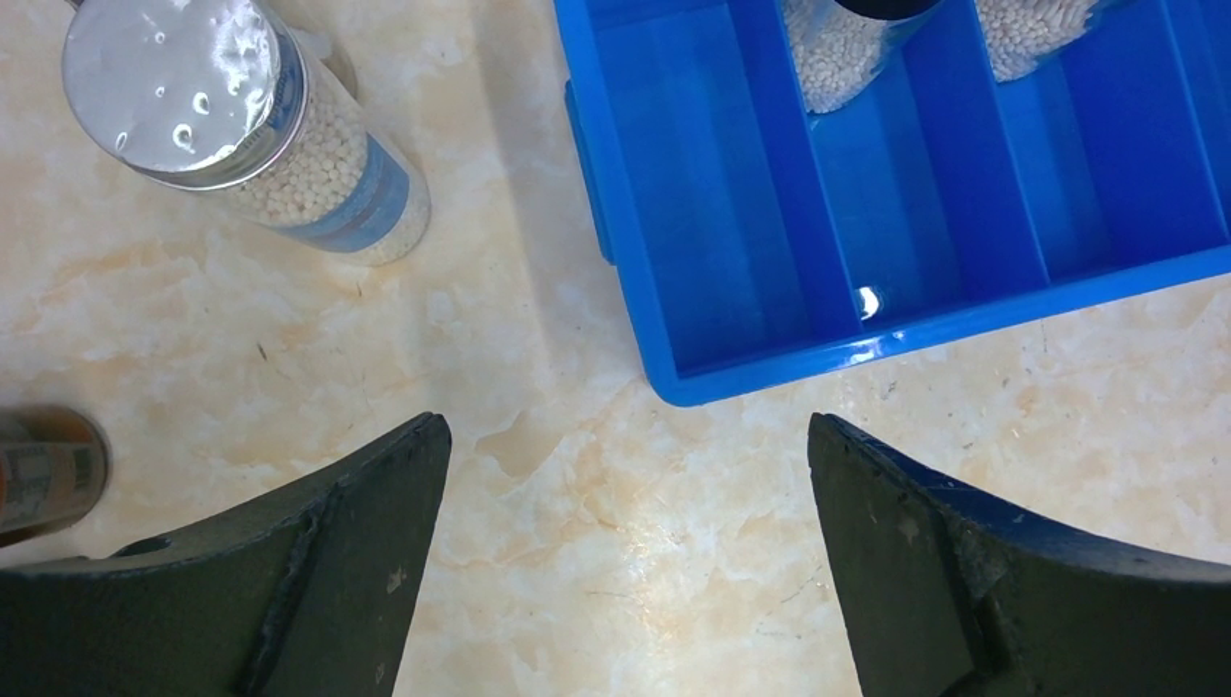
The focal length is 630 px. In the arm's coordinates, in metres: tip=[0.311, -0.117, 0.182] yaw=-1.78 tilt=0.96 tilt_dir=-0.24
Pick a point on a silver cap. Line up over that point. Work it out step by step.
Silver cap: at (182, 68)
Where the gripper would land: (613, 418)
Gap right in the picture ~ -0.116 m
Gap up in the picture ~ 0.093 m
Picture right, in the arm's axes = (cos(yaw), sin(yaw)) = (cos(-1.78), sin(-1.78)) = (-0.208, -0.978)
Picture up, in the arm's axes = (-sin(yaw), cos(yaw)) = (0.978, -0.208)
Move = gap right * picture right + gap up * picture up = -0.116 * (-0.208, -0.978) + 0.093 * (0.978, -0.208) = (0.115, 0.094) m
Target = tip + move = (0.311, -0.117) + (0.115, 0.094) = (0.426, -0.023) m
Length of the move = sqrt(0.115**2 + 0.094**2) = 0.149 m
Lined up already (within 0.02 m)? 0.149 >= 0.02, so no
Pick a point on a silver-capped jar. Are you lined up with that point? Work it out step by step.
Silver-capped jar: at (211, 105)
Where the gripper would land: (613, 418)
Gap right in the picture ~ -0.109 m
Gap up in the picture ~ 0.083 m
Picture right, in the arm's axes = (cos(yaw), sin(yaw)) = (cos(-1.78), sin(-1.78)) = (-0.208, -0.978)
Picture up, in the arm's axes = (-sin(yaw), cos(yaw)) = (0.978, -0.208)
Move = gap right * picture right + gap up * picture up = -0.109 * (-0.208, -0.978) + 0.083 * (0.978, -0.208) = (0.104, 0.089) m
Target = tip + move = (0.311, -0.117) + (0.104, 0.089) = (0.415, -0.028) m
Length of the move = sqrt(0.104**2 + 0.089**2) = 0.137 m
Lined up (within 0.02 m)? 0.137 >= 0.02, so no
